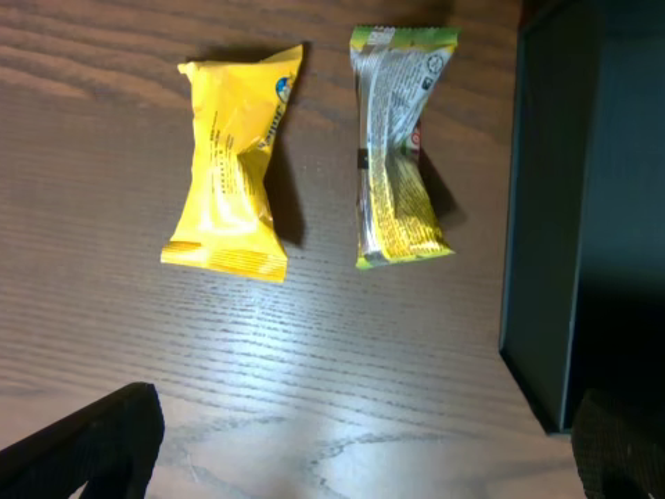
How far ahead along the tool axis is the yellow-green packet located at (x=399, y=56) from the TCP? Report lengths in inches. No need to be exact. 6
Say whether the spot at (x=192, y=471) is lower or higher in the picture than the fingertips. lower
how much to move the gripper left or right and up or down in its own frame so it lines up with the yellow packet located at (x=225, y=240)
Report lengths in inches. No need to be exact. left by 3 / down by 1
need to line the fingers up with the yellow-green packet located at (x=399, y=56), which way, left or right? right
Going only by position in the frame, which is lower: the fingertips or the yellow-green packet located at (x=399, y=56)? the fingertips
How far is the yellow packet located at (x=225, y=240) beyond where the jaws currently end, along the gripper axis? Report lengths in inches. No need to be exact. 5
